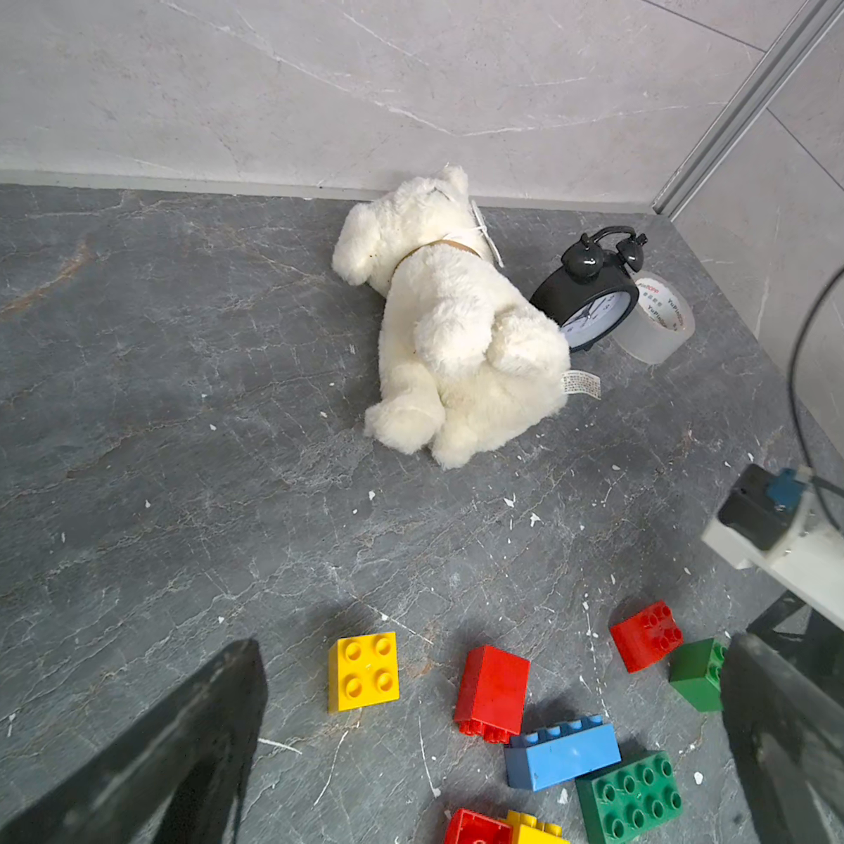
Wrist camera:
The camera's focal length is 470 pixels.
Seen from the camera, in which direction would pushing the yellow brick at pixel (363, 657) sideways first bring it nearer to the black alarm clock: left or right? -> right
If the gripper always grabs whichever remaining object is closest to the camera, would it grab the yellow brick at pixel (363, 657) earlier than the black alarm clock? -> yes
If the image were cropped to keep only x < width / 2, would the black alarm clock be cut out? -> yes
After turning this image a quarter turn clockwise, is the plush toy above or below the green brick at pixel (627, 795)? -> above
If this photo were turned upside down, which would then appear higher in it: the black alarm clock or the green brick at pixel (627, 795)? -> the green brick
Interpolating halfway from the yellow brick at pixel (363, 657) toward the green brick at pixel (627, 795), is the new point to the left or right of where you started? -> right
